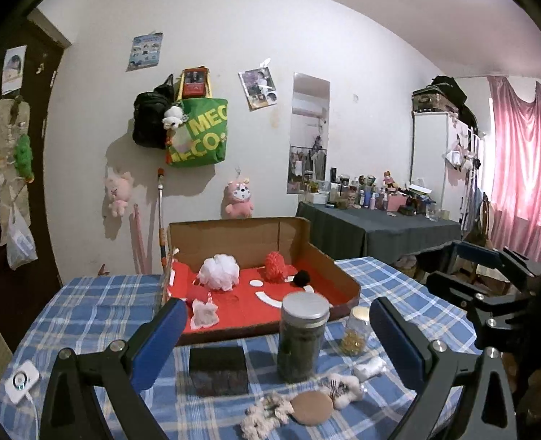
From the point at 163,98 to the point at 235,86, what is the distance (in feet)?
1.578

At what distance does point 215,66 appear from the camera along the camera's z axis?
3.690 feet

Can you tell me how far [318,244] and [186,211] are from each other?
2.710ft

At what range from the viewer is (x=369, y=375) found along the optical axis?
0.235m

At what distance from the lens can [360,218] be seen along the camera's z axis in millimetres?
1149

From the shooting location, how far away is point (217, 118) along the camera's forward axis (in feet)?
3.468

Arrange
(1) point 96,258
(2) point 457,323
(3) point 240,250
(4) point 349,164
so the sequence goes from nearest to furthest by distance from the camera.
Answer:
(2) point 457,323
(3) point 240,250
(1) point 96,258
(4) point 349,164

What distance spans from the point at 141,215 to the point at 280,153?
97.6 cm

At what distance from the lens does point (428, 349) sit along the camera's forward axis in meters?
0.055

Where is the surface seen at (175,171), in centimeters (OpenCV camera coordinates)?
(-57.0, -29.5, 122.2)

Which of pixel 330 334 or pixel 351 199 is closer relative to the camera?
pixel 330 334

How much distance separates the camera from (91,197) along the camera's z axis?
41.60 inches

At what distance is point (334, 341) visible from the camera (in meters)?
0.330

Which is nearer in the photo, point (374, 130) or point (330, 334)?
point (330, 334)

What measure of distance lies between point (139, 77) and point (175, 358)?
4.832 ft

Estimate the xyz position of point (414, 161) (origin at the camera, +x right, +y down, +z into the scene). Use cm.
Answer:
(139.2, -60.1, 178.4)

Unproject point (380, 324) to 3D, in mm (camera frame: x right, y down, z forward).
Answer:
(53, 49, 88)

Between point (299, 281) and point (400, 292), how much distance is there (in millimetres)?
267

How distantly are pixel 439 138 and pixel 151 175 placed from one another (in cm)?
226.5

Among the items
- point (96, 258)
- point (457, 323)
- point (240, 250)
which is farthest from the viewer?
point (96, 258)

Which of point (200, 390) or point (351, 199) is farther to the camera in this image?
point (351, 199)

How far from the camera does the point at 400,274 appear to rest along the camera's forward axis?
544 mm

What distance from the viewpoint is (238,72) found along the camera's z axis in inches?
46.55
